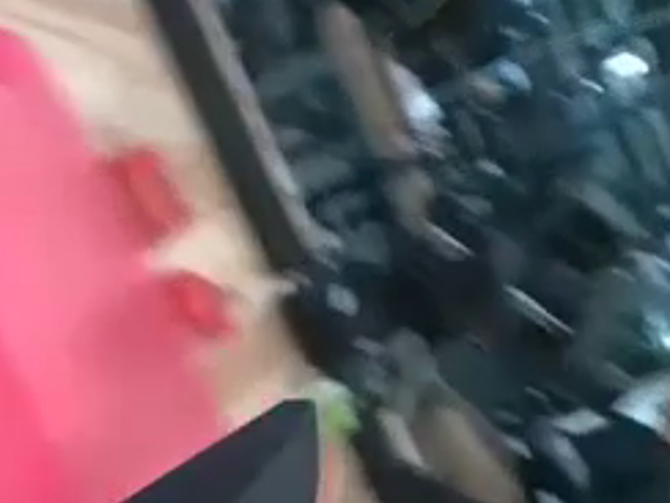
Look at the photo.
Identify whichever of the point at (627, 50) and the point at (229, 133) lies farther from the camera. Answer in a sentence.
Of the point at (627, 50) and the point at (229, 133), the one farther from the camera is the point at (627, 50).
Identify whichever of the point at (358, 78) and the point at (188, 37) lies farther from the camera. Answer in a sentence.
Of the point at (358, 78) and the point at (188, 37), the one farther from the camera is the point at (358, 78).
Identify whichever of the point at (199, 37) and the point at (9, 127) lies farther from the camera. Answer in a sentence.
Of the point at (199, 37) and the point at (9, 127), the one farther from the camera is the point at (199, 37).
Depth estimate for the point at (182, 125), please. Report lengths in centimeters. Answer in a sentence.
The distance from the camera to the point at (182, 125) is 69 cm.
